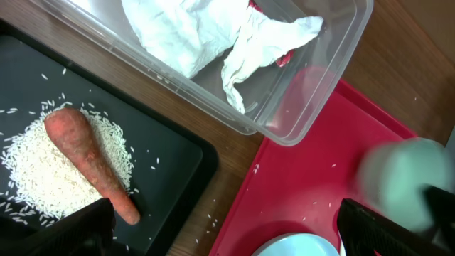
In which lateral direction, left or right, does the black tray at (171, 185) sit relative to the gripper?
=> left
In which lateral direction, left or right, does the red tray at (297, 184) sit relative to the gripper?
=> right
In which lateral direction, left or right, does the rice at (55, 190) sit relative to the gripper?
=> left
From the fingertips, how far forward (along the gripper axis) is the black tray at (171, 185)? (in millimetres)
=> around 156 mm
how far do the fingers have to go forward to get to the rice at (55, 190)
(in millimetres)
=> around 121 mm
